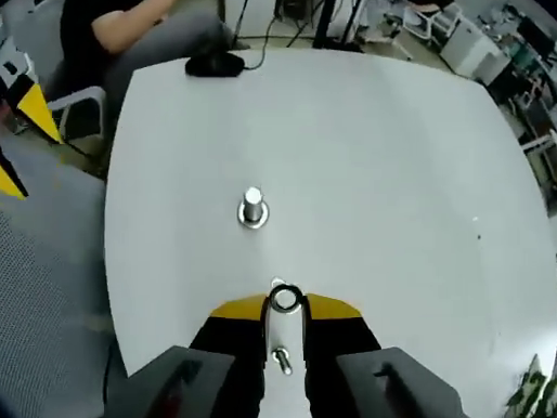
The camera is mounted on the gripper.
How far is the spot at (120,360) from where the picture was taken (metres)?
Its depth is about 0.202 metres.

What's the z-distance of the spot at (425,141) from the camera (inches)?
The camera is 14.2 inches from the spot at (425,141).

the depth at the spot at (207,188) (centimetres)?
Close to 28.2 centimetres.

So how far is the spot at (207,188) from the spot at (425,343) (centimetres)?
Best guess: 37.8 centimetres.

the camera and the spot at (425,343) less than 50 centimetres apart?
yep

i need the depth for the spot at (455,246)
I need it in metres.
Maybe 0.294 metres.

